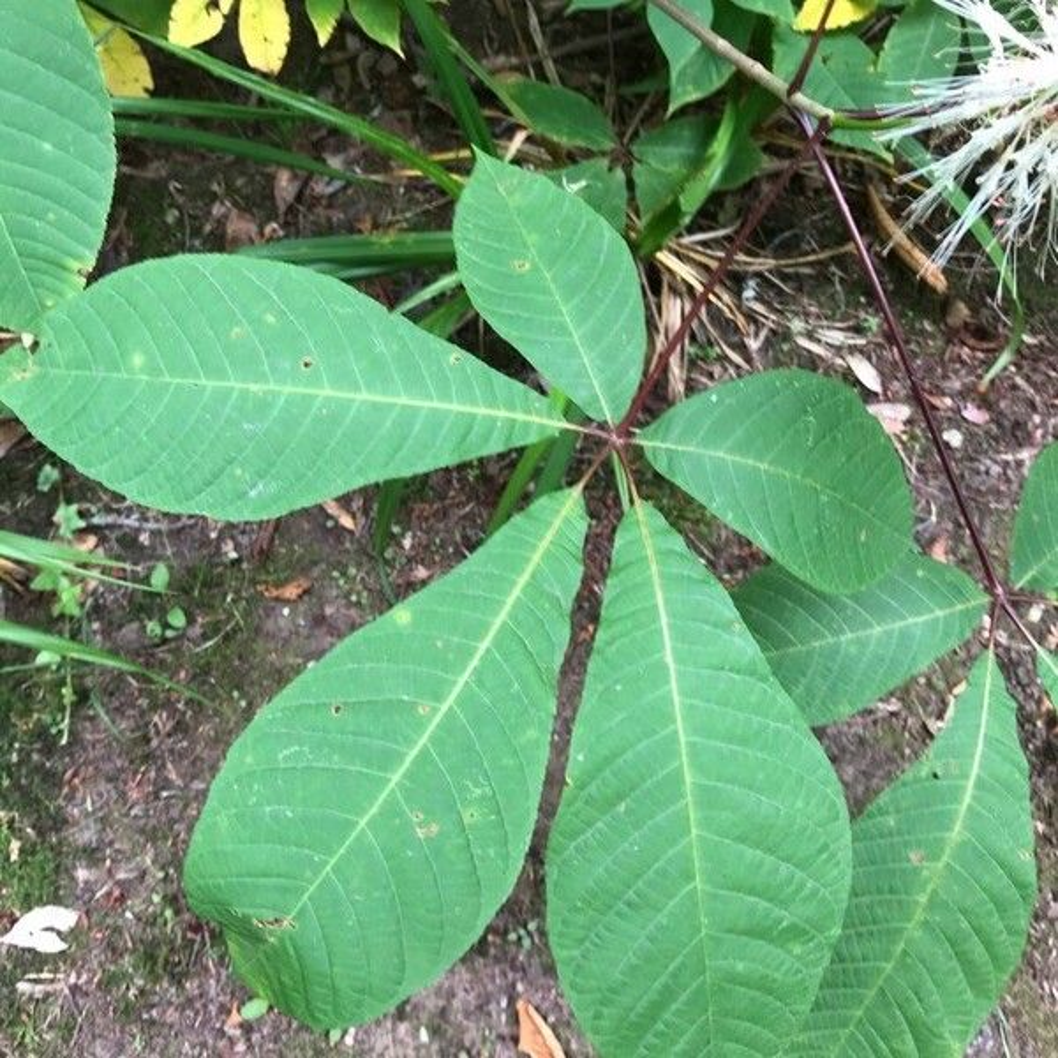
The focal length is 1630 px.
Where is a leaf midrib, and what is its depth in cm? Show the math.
Pixel: (320, 395)
Endpoints: (39, 369), (579, 427)
Apparent span = sqrt((579 - 39)**2 + (427 - 369)**2) = 543 px
Physical span ~ 14.6 cm
Distance from the camera = focal length * physical span / apparent span = 1630 * 14.6 / 543 = 43.8 cm
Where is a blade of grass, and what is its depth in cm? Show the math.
Pixel: (316, 111)
Endpoints: (140, 34), (461, 182)
Apparent span = sqrt((461 - 140)**2 + (182 - 34)**2) = 353 px
Physical span ~ 13.5 cm
Distance from the camera = focal length * physical span / apparent span = 1630 * 13.5 / 353 = 62.3 cm
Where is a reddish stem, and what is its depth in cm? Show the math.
Pixel: (907, 362)
Endpoints: (804, 115), (1016, 619)
Apparent span = sqrt((1016 - 804)**2 + (619 - 115)**2) = 547 px
Physical span ~ 17.1 cm
Distance from the camera = focal length * physical span / apparent span = 1630 * 17.1 / 547 = 51.0 cm
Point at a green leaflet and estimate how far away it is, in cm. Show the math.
Pixel: (395, 782)
Endpoints: (258, 993), (575, 491)
Apparent span = sqrt((575 - 258)**2 + (993 - 491)**2) = 594 px
Physical span ~ 15.0 cm
Distance from the camera = focal length * physical span / apparent span = 1630 * 15.0 / 594 = 41.2 cm
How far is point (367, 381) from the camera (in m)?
0.442
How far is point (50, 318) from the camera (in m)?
0.428
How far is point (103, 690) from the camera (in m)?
0.658
